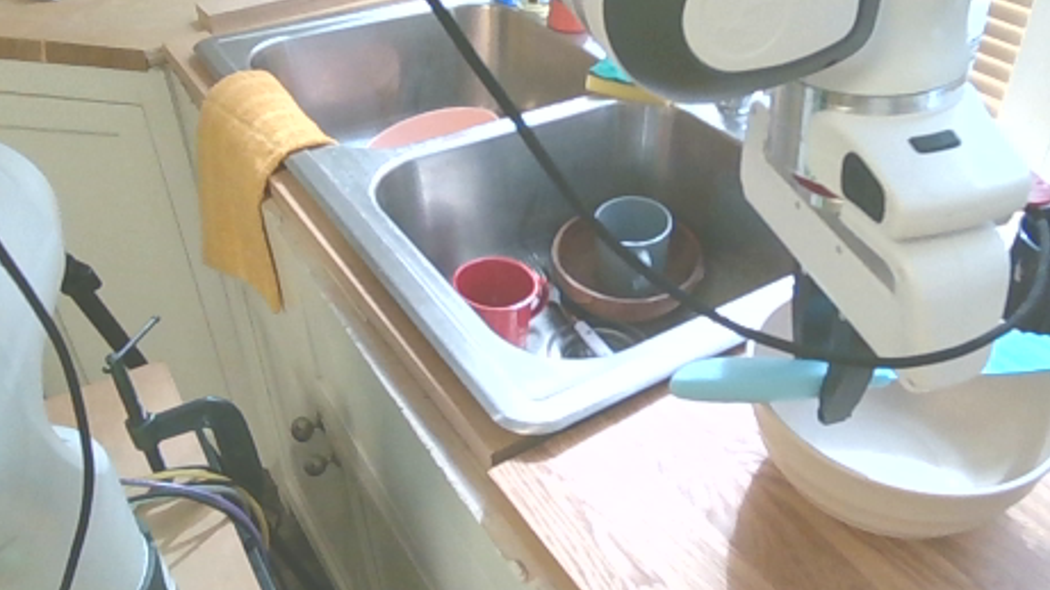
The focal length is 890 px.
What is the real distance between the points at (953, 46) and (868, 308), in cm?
12.4
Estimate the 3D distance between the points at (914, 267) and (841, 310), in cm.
10.3
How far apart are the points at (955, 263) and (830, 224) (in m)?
0.084
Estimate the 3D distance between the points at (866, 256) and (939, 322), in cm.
5.4
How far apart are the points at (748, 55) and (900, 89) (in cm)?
8.7
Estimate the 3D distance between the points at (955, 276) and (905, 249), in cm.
2.4
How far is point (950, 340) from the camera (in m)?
0.384
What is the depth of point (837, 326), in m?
0.478
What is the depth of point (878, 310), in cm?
41.6
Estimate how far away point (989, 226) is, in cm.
37.6
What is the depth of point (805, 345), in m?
0.526
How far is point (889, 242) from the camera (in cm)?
37.8
